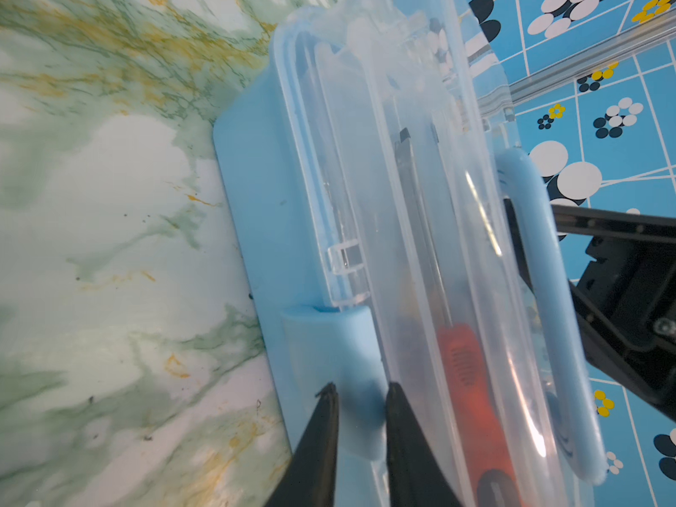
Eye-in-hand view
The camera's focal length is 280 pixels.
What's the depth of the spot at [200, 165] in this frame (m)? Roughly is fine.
0.15
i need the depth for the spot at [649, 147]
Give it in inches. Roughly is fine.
19
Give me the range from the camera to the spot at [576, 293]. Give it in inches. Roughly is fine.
4
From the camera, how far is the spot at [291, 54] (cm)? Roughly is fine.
9
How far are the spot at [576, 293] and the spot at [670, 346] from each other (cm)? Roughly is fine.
3
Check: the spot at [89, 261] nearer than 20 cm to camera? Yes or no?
Yes
